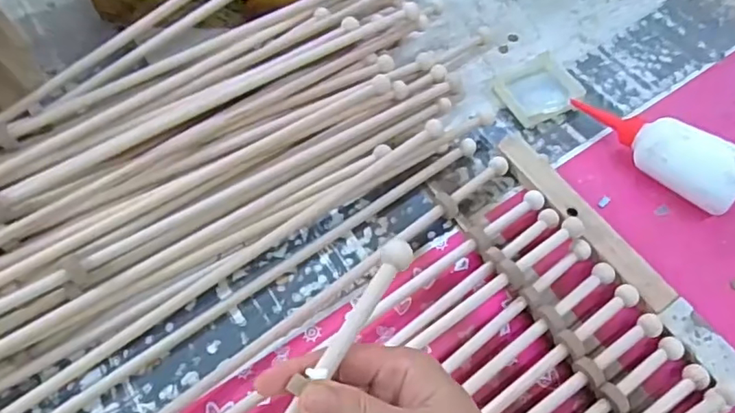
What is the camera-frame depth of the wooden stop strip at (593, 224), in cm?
50.5
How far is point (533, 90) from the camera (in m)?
0.589
